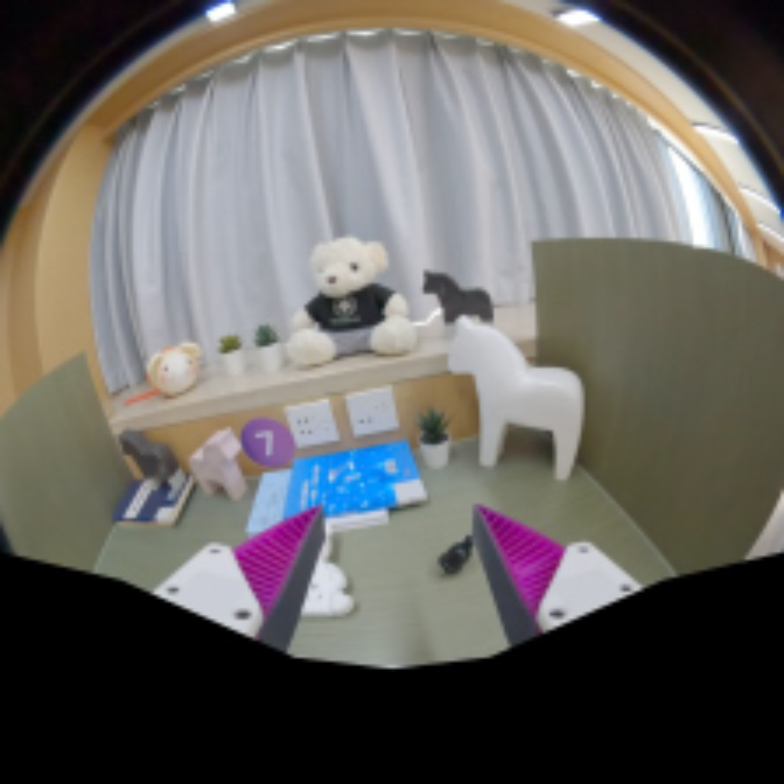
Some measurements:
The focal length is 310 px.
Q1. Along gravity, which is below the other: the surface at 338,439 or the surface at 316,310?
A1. The surface at 338,439.

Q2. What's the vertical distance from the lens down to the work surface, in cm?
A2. About 36.4 cm.

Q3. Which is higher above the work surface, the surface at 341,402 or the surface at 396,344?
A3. The surface at 396,344.

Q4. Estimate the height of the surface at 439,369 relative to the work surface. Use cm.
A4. About 16.6 cm.

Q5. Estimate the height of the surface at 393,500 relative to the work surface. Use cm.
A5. About 2.7 cm.

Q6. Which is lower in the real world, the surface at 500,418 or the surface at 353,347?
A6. The surface at 500,418.

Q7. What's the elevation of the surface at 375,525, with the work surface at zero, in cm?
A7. About 0.0 cm.

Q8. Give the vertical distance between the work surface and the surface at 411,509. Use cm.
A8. About 0.0 cm.

